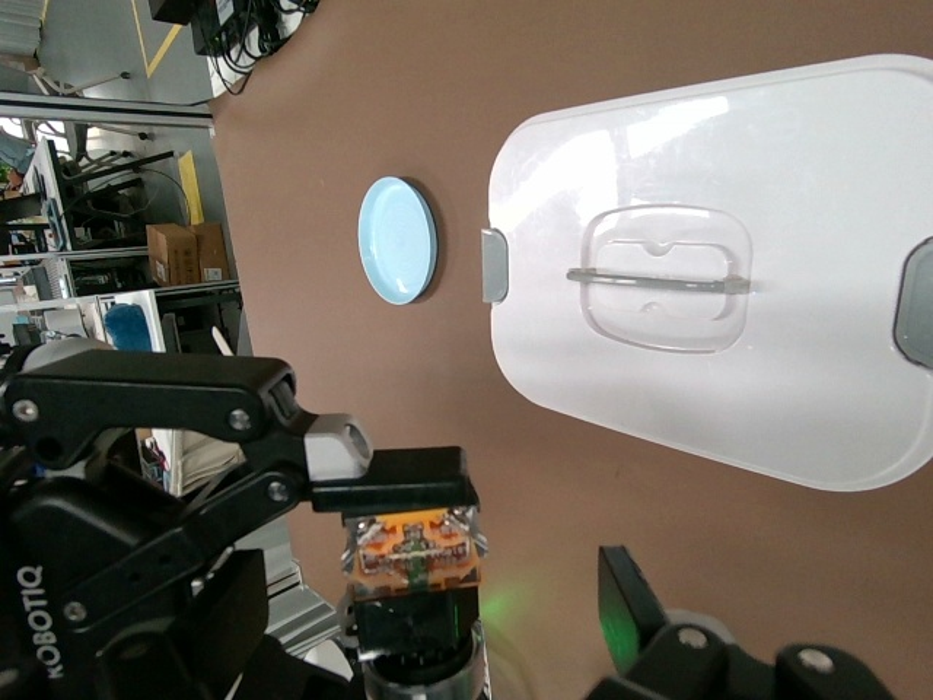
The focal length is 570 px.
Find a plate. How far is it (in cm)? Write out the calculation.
Pixel: (397, 222)
Endpoints: (397, 178), (397, 304)
Span in pixels = 304 - 178 = 126 px
True span ≈ 17.9 cm
Depth = focal length · true span / span in pixels = 570 · 17.9 / 126 = 81.0 cm
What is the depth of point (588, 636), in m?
0.71
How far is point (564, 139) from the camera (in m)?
0.41
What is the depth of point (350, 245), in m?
0.94
